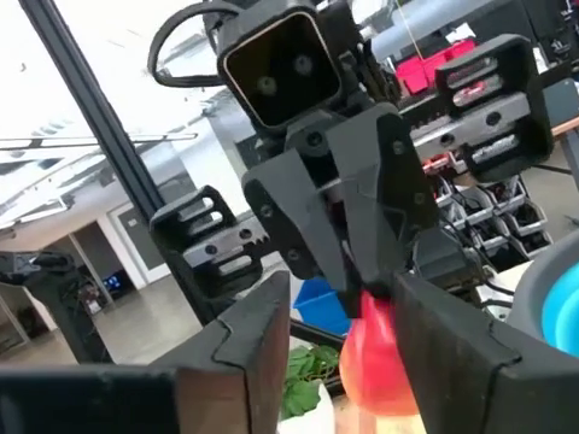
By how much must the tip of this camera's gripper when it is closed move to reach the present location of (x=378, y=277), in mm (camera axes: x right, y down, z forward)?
(11, -2, 2)

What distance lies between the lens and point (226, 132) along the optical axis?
483.2cm

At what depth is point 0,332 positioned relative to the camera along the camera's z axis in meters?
4.60

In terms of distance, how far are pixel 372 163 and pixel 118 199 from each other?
5189mm

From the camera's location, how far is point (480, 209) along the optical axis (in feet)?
6.71

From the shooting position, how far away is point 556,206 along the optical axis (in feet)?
8.96

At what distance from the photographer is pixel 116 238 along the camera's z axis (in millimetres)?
4886

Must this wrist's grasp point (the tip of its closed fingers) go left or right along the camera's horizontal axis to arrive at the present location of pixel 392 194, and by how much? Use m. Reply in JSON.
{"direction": "right", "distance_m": 0.030}

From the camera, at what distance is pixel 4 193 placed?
4428 millimetres

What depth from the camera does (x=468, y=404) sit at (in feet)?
0.21

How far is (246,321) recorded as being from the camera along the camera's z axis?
0.07 meters

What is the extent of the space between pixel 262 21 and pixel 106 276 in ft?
17.27

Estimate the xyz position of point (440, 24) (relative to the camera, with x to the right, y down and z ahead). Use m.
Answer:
(1.608, -2.040, 4.095)

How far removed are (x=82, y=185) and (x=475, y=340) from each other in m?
5.36

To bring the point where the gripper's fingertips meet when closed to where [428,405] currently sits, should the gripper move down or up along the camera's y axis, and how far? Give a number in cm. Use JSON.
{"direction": "down", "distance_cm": 2.0}

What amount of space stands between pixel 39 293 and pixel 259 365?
0.72 metres

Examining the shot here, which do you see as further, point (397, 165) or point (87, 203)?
point (87, 203)

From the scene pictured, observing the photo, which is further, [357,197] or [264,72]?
[264,72]

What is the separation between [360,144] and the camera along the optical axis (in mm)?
155

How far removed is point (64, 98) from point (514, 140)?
4686 mm

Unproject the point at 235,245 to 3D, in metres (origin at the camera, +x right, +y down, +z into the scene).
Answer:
(-0.027, 0.014, 0.198)

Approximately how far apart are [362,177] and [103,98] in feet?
1.78

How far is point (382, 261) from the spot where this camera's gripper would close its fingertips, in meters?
0.02

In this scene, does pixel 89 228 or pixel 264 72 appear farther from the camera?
pixel 89 228

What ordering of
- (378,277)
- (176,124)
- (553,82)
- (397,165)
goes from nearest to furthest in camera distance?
(378,277)
(397,165)
(553,82)
(176,124)

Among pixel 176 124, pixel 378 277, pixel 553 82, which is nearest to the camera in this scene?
pixel 378 277

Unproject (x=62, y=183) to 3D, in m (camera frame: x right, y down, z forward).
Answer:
(-2.607, -0.380, 4.555)
